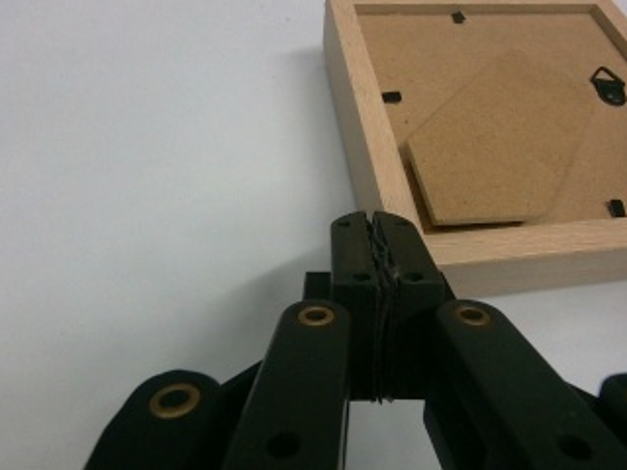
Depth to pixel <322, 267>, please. 5.3 inches
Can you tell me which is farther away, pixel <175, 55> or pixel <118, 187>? Pixel <175, 55>
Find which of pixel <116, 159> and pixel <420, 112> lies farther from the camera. Pixel <116, 159>
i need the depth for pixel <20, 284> 5.0 inches
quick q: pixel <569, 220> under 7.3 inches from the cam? Yep
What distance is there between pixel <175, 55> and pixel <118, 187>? 2.8 inches
